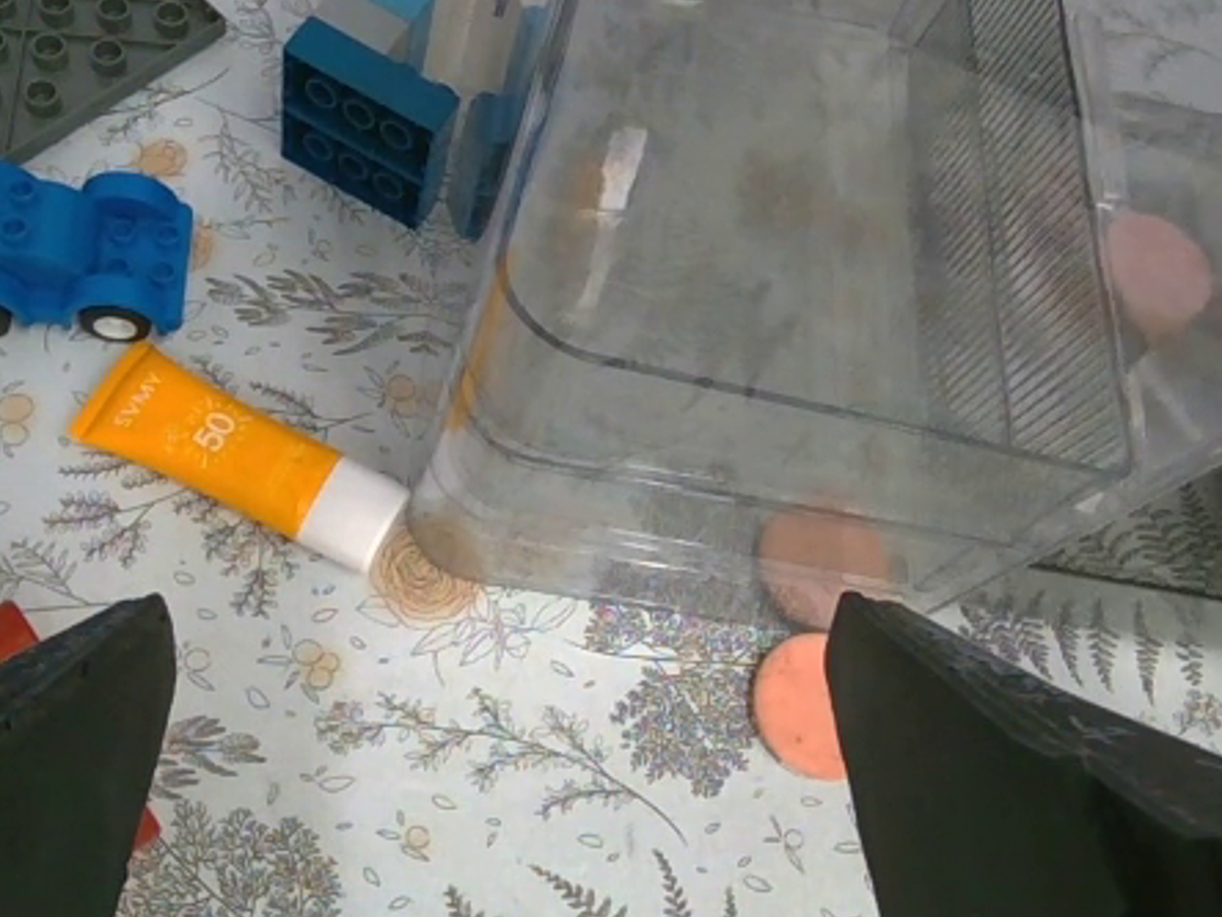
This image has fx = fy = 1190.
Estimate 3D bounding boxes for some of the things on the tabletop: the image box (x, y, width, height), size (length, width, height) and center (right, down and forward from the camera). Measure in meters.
- orange sunscreen tube: [69, 344, 338, 229]; [0.111, 0.034, 0.024]; [-0.128, 0.003, 0.405] m

